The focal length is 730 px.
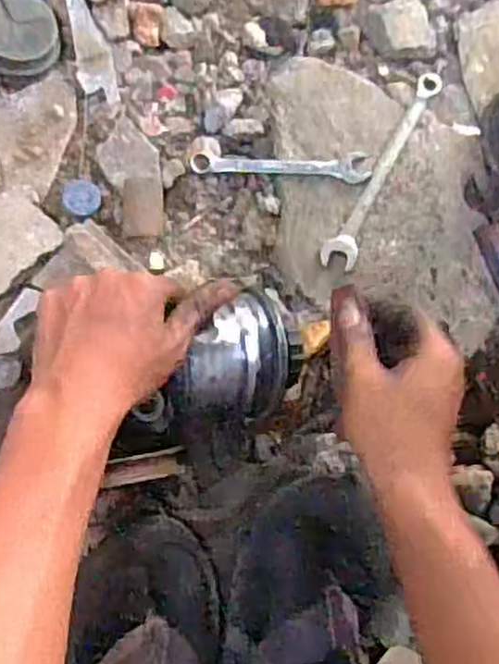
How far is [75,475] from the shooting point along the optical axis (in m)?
0.354

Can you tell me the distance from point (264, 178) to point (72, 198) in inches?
6.23

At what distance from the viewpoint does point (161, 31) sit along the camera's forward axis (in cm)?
61.7

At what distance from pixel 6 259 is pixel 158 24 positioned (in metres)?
0.238

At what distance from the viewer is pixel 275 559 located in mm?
506

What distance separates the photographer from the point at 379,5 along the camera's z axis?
64.9 centimetres

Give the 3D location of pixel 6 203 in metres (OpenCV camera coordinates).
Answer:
(-0.189, -0.099, 0.557)

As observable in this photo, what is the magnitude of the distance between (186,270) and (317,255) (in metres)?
0.104

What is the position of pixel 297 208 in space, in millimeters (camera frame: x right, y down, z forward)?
(37, -99, 602)

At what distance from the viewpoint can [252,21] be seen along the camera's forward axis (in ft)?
2.077

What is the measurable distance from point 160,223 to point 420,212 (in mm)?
209

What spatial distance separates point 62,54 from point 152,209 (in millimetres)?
151

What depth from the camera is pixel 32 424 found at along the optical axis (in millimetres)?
358

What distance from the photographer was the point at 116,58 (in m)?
0.608

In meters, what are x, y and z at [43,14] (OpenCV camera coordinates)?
(-0.167, -0.255, 0.585)

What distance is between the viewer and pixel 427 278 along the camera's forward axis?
60.1 centimetres

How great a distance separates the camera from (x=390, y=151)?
2.002 ft

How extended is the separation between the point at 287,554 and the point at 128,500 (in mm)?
117
